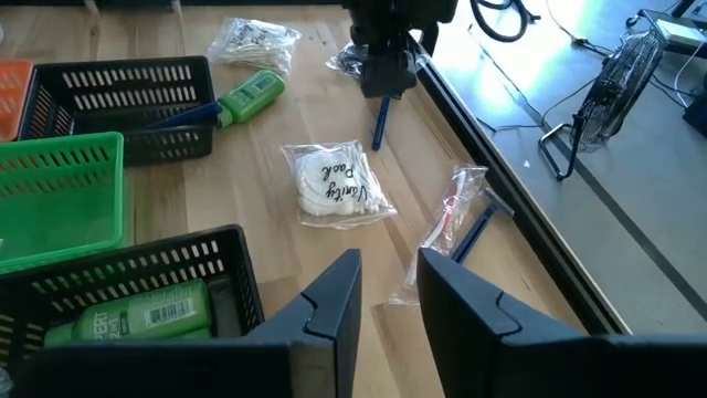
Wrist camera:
Suppose the robot is aiming for the white wrapped pack seen at (331,185) but is positioned above the red wrapped stick seen at (447,221) by mistake. To fix this, should it move right or left?
left
Suppose this picture is shown in an ordinary, unmirrored preview. Does the red wrapped stick seen at (447,221) appear on the left or right side of the white wrapped pack seen at (331,185)?
right
